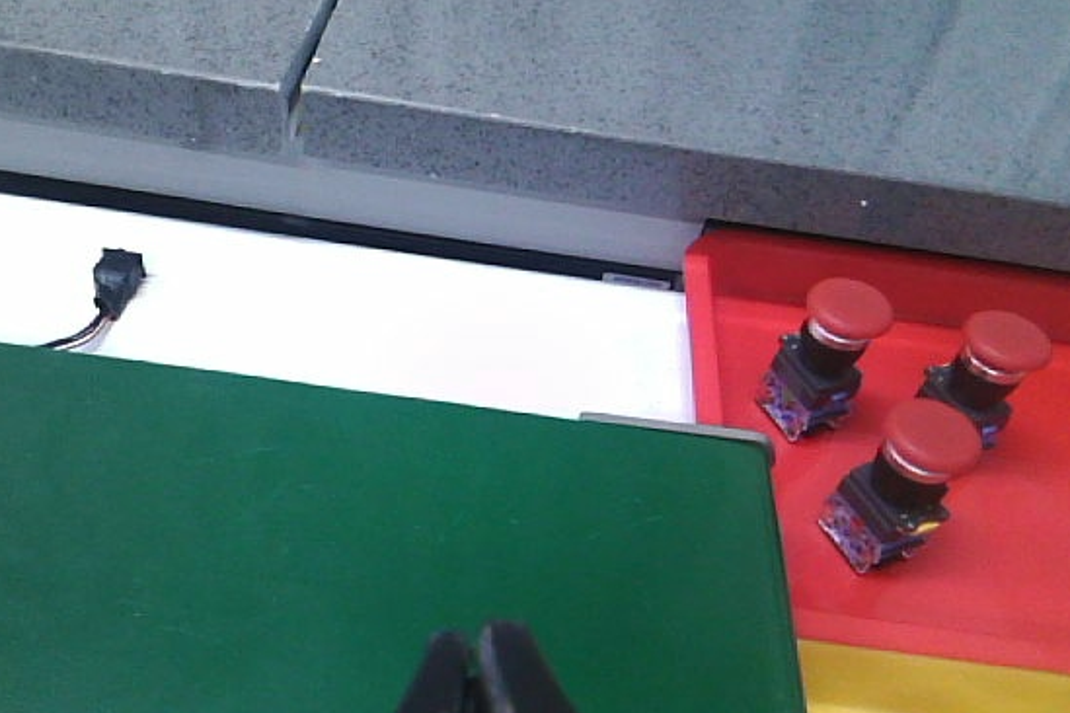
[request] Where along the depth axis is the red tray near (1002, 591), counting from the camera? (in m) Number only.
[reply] 0.426
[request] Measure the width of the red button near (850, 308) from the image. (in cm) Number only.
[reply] 3.6
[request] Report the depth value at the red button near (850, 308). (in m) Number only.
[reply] 0.427
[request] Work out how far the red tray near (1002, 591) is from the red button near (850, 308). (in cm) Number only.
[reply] 14.1
